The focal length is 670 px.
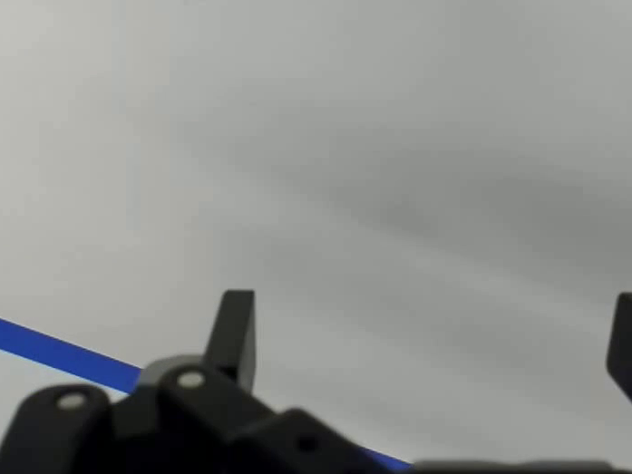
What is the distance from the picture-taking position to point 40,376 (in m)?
0.426

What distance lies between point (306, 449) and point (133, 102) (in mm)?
283

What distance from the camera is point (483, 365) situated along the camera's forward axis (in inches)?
16.40

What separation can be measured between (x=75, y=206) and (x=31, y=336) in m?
0.100

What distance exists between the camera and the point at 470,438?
44.6 cm

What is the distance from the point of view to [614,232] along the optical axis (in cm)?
37.0

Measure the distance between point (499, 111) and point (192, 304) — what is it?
0.205 meters

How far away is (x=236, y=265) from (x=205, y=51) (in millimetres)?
123

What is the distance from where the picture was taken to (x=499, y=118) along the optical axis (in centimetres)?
34.0

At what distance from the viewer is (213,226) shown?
37.2 cm

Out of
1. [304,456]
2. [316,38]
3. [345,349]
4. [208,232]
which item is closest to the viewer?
[304,456]

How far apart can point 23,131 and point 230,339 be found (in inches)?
10.55

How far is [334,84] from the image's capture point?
33.3cm

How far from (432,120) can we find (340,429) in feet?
0.720

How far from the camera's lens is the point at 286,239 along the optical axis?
375mm

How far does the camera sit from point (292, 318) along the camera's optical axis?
401mm

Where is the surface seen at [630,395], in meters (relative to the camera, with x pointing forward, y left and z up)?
(0.154, -0.072, -0.036)

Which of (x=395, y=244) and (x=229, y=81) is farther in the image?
(x=395, y=244)

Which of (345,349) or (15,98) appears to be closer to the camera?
(15,98)

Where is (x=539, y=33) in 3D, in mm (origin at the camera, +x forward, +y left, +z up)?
(319, -106, 97)

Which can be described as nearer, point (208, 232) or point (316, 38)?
point (316, 38)

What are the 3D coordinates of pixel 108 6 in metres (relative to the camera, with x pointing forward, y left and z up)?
(0.316, 0.099, 0.110)

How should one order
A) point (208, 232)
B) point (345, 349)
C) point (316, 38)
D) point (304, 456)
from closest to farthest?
point (304, 456) → point (316, 38) → point (208, 232) → point (345, 349)
